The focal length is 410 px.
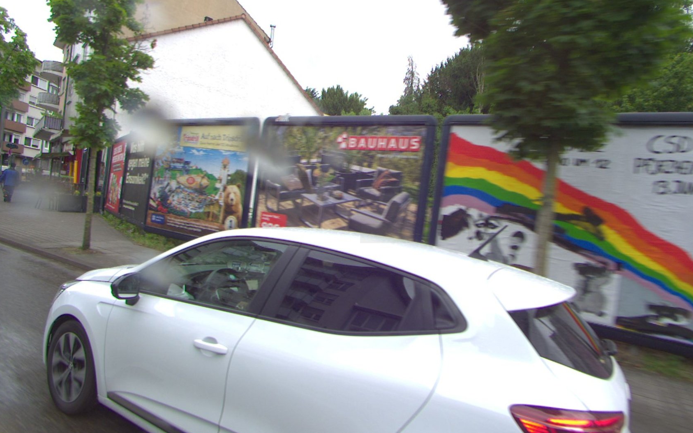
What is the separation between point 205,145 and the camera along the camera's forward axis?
9.63m

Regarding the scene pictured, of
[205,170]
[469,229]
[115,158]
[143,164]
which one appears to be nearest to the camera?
[469,229]

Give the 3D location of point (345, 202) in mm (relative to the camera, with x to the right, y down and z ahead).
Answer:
(-18, -250, 7433)

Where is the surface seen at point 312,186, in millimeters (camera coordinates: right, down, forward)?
(-646, -553, 7802)

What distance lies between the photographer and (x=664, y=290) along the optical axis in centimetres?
491

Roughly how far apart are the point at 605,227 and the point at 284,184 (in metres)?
5.58

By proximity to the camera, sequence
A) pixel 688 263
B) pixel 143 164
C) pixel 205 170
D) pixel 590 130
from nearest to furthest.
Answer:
1. pixel 590 130
2. pixel 688 263
3. pixel 205 170
4. pixel 143 164

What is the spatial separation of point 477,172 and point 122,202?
12306 mm

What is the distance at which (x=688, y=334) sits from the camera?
186 inches

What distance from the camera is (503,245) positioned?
5.94 m

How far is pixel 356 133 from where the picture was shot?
7.35 meters

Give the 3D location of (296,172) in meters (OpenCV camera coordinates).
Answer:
(-0.99, -0.83, 8.06)

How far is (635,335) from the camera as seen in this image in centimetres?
496

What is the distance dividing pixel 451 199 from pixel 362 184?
1641 mm

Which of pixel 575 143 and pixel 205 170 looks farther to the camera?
pixel 205 170

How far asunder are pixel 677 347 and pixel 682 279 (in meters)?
0.79

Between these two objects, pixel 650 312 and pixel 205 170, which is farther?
pixel 205 170

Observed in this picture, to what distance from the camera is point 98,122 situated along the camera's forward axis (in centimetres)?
856

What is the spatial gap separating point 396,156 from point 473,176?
138 cm

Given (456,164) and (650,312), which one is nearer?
(650,312)

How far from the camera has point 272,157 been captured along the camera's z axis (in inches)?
333

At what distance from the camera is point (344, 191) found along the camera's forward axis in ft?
24.4

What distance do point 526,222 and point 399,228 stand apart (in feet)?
6.53
